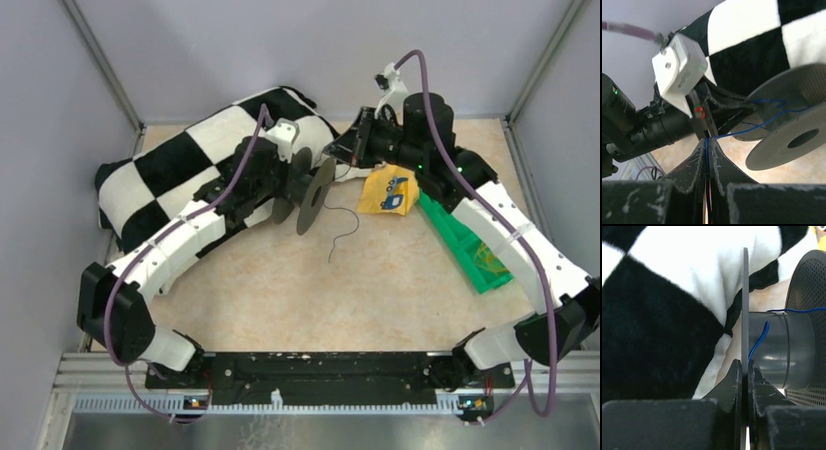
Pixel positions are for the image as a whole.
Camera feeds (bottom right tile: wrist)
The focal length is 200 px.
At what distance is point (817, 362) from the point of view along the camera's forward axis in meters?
0.153

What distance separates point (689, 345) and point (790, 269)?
21.4 centimetres

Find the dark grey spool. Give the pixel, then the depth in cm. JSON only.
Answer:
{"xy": [788, 350], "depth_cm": 16.6}

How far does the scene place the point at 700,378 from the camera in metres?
0.266

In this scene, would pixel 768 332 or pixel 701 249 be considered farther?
pixel 701 249

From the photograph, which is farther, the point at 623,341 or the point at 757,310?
the point at 757,310

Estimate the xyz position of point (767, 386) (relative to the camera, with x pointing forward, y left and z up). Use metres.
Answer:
(0.091, -0.025, -0.023)

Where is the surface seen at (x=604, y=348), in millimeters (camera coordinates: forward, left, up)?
(191, 94, -9)

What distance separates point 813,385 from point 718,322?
13.7cm

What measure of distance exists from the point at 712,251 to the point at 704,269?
0.068 feet

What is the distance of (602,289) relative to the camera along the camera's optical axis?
195 mm

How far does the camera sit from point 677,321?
0.212 m

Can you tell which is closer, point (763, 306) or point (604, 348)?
point (604, 348)

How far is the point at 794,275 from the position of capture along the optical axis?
0.207m

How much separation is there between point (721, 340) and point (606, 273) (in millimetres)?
151

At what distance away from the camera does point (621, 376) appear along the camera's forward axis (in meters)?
0.196

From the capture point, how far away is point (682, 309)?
0.697 feet

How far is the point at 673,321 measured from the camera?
0.210 metres
